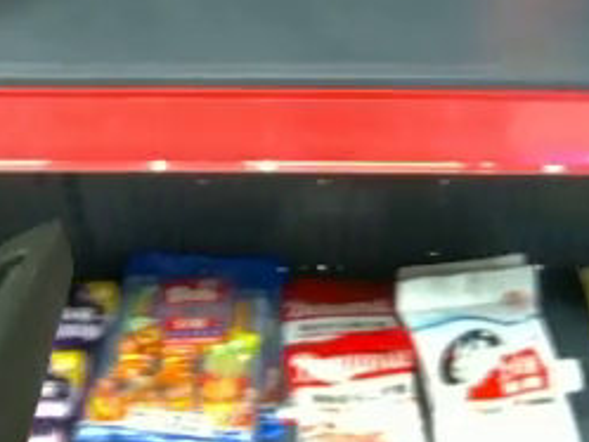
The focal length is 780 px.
Input: So how far away from us is point (x=464, y=140) in this picture? Report lengths in mm. Reply in plain English.
Output: The camera's distance to point (x=464, y=140) comes out to 379 millimeters.
Input: Give me the range from the camera to the shelf near (x=268, y=128). Report lengths in mm. Reply in plain English.
Output: The z-distance from the camera to the shelf near (x=268, y=128) is 381 millimeters.
Input: Can you tell how far point (x=228, y=138) is from the camera? Report lengths in mm. Reply in plain English.
Output: The camera sees point (x=228, y=138) at a depth of 384 millimeters.
